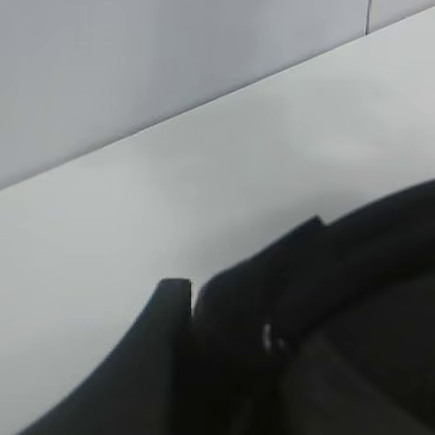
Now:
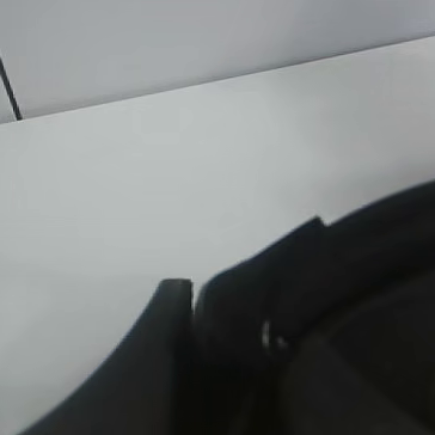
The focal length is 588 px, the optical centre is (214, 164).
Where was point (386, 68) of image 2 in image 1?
[236, 114]
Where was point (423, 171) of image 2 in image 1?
[276, 214]
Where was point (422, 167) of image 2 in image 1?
[275, 210]
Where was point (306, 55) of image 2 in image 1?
[160, 115]
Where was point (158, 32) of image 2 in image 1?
[2, 128]
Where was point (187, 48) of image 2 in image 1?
[37, 135]
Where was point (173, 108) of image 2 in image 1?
[36, 195]
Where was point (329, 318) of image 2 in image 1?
on the gripper
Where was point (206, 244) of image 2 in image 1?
[77, 336]
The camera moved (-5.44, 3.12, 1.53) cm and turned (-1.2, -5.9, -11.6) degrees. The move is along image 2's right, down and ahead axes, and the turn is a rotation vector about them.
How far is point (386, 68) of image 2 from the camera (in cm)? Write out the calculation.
Same point in image 1: (236, 114)
Lens distortion: small
Corrected for the turn = (236, 114) rotated by (1.2, 5.9, 11.6) degrees = (308, 113)
Parallax in x = 308 - 386 = -78 px
Pixels from centre = 308 - 214 = 94 px
Depth = (focal length * move right - pixels from centre * move ahead) / parallax = (588 * (-5.44) - 94 * 1.53) / (-78) = (-3198.72 - 143.82) / (-78) = -3342.54 / (-78) = 42.9 cm
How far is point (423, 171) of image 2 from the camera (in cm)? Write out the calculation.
Same point in image 1: (276, 214)
Lens distortion: small
Corrected for the turn = (276, 214) rotated by (1.2, 5.9, 11.6) degrees = (327, 220)
Parallax in x = 327 - 423 = -96 px
Pixels from centre = 327 - 214 = 113 px
Depth = (focal length * move right - pixels from centre * move ahead) / parallax = (588 * (-5.44) - 113 * 1.53) / (-96) = (-3198.72 - 172.89) / (-96) = -3371.61 / (-96) = 35.1 cm
